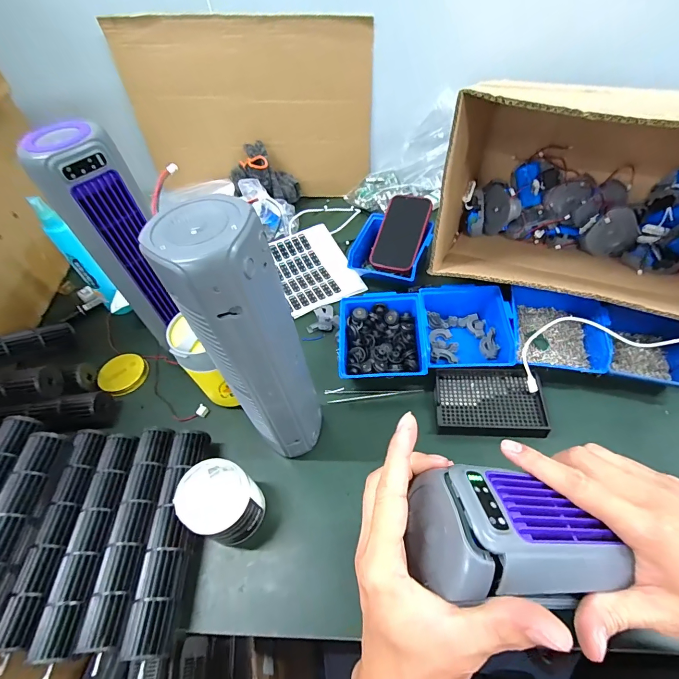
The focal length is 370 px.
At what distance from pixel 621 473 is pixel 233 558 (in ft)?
1.260

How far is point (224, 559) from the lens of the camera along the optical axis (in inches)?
15.95

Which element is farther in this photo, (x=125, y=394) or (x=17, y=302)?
(x=17, y=302)

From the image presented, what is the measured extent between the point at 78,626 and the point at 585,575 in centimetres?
45.5

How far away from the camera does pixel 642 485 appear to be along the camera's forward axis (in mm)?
234

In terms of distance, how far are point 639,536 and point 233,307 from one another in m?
0.302

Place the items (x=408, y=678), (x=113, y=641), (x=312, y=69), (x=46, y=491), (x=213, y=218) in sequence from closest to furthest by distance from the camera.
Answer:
(x=408, y=678), (x=213, y=218), (x=113, y=641), (x=46, y=491), (x=312, y=69)

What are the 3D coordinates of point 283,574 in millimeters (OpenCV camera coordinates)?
(-61, 262, 398)

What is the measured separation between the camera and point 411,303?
0.554 meters

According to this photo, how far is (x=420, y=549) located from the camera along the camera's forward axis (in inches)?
9.31

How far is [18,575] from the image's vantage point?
0.382m

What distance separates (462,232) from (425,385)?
314 mm

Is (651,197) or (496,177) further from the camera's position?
(496,177)

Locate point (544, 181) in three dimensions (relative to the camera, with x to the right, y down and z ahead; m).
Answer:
(0.357, -0.271, 0.645)

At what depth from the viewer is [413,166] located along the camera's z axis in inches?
31.93

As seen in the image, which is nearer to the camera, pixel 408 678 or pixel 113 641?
pixel 408 678

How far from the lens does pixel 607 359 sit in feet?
1.472

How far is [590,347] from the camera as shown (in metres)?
0.496

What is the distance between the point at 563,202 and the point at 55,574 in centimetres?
88.1

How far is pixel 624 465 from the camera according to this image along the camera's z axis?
0.252 metres

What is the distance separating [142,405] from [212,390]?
5.10 inches

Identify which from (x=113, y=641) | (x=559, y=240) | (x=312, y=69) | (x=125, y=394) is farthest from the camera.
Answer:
(x=312, y=69)

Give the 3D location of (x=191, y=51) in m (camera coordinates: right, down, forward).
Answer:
(-0.257, -0.506, 0.699)
